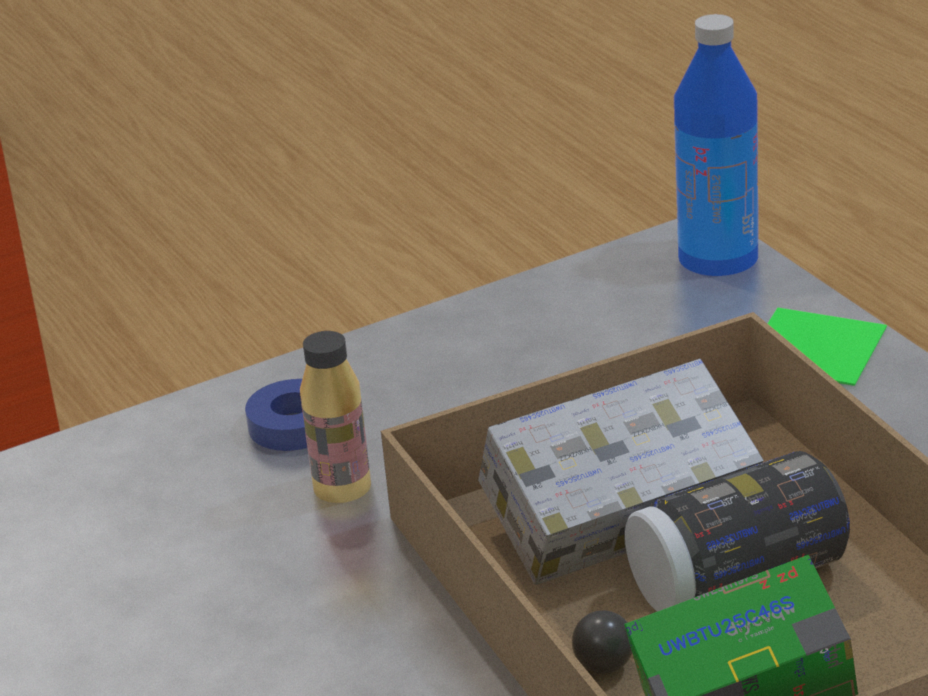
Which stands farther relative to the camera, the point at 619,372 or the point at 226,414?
the point at 226,414

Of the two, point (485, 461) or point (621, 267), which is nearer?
point (485, 461)

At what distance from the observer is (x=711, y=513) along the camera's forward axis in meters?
1.44

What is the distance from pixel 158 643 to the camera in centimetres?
149.1

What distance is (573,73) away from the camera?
4367 millimetres

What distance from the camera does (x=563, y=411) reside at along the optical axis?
1519 millimetres

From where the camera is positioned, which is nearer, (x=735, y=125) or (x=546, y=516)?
(x=546, y=516)

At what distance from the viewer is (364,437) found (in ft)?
5.26

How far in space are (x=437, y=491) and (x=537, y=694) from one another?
16.2 cm

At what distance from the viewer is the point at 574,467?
1.49 metres

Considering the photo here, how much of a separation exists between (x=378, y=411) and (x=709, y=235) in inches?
12.67

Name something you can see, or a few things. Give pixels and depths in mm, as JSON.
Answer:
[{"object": "jar", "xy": [737, 529], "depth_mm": 1435}, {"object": "box", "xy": [607, 464], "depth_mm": 1496}]

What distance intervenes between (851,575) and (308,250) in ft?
7.95

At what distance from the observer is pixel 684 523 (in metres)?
1.43

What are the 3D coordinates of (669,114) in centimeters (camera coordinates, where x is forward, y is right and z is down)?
(418.2, 38.4, -43.7)

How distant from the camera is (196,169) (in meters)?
4.13

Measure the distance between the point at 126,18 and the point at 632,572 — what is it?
3493 millimetres

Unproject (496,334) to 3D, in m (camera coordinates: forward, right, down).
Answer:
(1.794, 0.026, -0.011)
